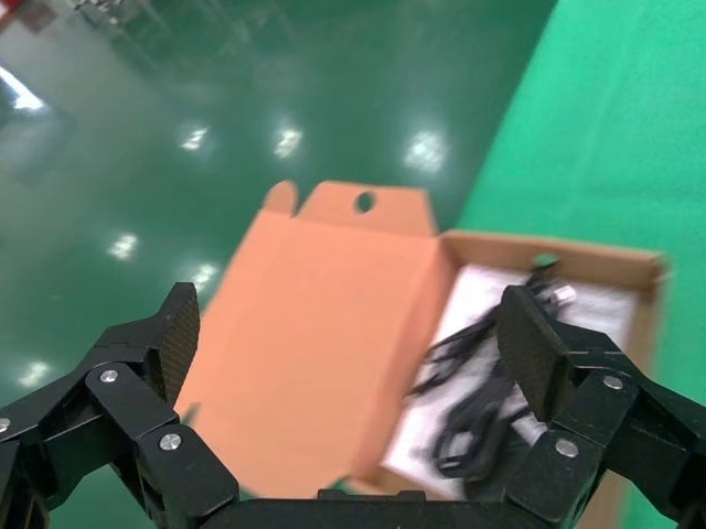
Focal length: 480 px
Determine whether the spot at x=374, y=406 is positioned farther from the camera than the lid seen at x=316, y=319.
Nope.
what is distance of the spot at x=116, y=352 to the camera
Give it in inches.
4.5in.
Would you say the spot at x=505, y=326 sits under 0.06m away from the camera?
Nope.
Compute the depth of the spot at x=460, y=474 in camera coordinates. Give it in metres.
0.373m.
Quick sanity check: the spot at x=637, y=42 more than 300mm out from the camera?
Yep.
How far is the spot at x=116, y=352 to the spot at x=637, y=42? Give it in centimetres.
58.4cm.
